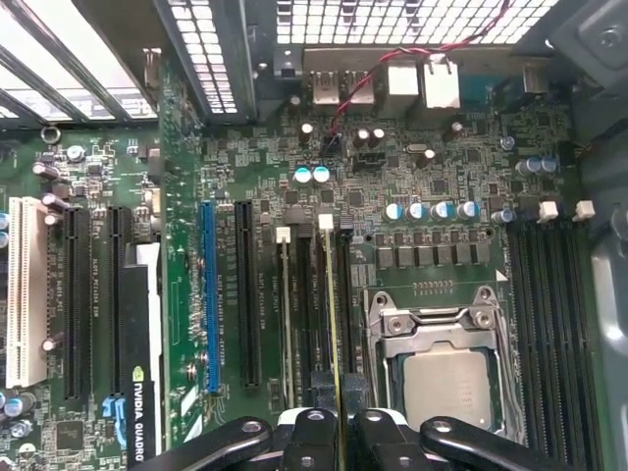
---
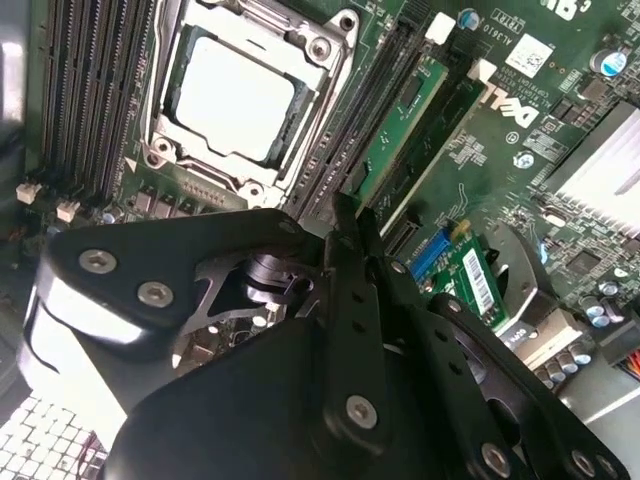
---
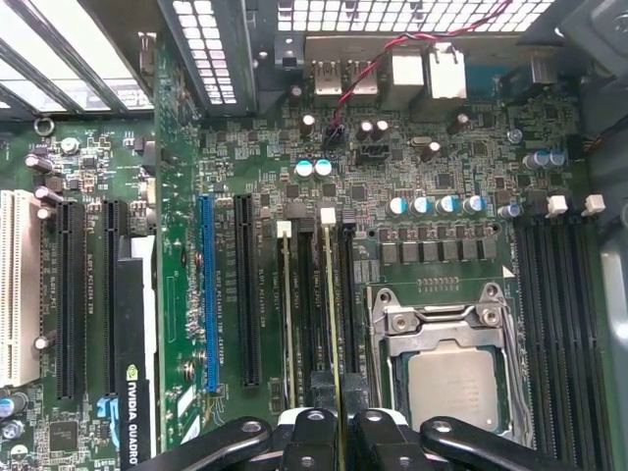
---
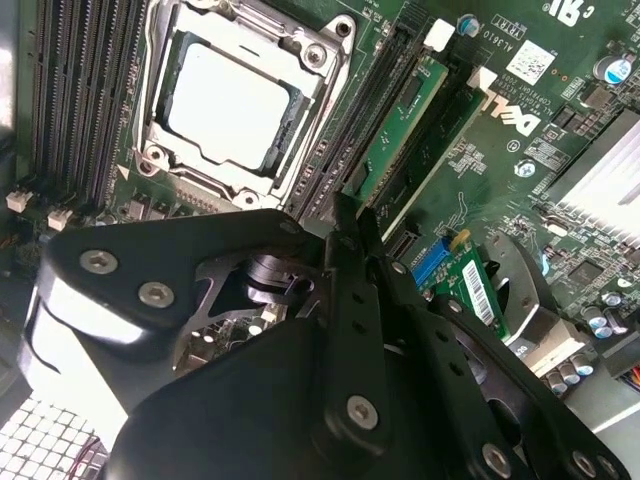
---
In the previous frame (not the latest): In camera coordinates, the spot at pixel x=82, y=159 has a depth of nineteen centimetres.
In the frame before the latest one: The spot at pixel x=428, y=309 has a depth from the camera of nineteen centimetres.
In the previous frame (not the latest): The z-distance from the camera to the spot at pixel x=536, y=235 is twenty centimetres.
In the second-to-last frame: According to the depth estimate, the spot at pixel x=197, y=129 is eighteen centimetres from the camera.
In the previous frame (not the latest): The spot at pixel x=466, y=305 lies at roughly nineteen centimetres from the camera.
